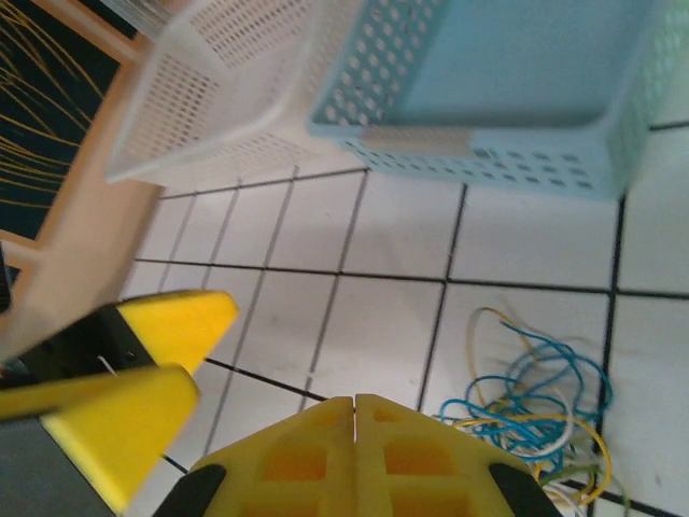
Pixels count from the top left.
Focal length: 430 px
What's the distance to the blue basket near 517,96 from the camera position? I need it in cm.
30cm

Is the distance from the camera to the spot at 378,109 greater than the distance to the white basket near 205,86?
Nope

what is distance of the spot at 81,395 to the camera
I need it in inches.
5in

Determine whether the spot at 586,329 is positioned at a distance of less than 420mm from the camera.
Yep

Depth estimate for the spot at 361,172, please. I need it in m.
0.39m

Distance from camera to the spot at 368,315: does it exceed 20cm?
Yep

